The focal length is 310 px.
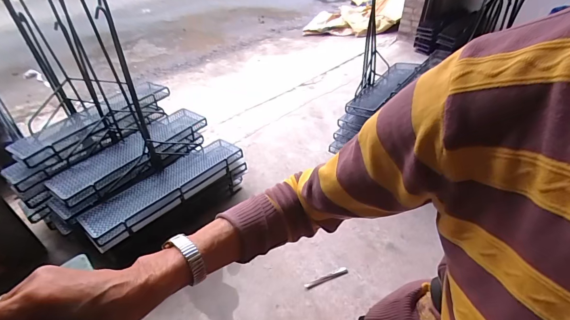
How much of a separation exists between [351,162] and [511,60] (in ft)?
0.499

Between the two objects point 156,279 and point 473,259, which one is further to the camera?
point 156,279

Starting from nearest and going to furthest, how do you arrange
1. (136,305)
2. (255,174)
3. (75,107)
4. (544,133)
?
(544,133), (136,305), (75,107), (255,174)

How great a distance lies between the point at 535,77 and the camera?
0.558ft

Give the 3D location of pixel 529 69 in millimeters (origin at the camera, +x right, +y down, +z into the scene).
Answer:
(136, -51, 172)

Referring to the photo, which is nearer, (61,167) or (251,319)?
(251,319)

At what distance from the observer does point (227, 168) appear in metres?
1.316

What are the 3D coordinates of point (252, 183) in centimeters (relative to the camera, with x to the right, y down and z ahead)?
(-16.5, 12.0, 157.2)

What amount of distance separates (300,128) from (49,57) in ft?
4.207

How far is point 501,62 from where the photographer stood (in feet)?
0.605

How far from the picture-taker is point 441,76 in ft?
0.712

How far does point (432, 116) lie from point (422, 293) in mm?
271

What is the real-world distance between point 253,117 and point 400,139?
1.894 metres

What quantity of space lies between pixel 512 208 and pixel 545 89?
0.075m

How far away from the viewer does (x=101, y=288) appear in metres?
0.261

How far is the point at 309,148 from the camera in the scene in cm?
179.5

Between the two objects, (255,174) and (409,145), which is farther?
(255,174)

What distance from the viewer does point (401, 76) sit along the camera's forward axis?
1.763 meters

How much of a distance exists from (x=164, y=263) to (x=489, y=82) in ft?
1.012

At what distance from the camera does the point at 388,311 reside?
0.403m

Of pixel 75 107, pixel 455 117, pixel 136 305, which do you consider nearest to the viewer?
pixel 455 117

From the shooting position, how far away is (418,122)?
224 mm

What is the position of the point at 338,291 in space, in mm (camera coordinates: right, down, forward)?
(191, 469, 1102)
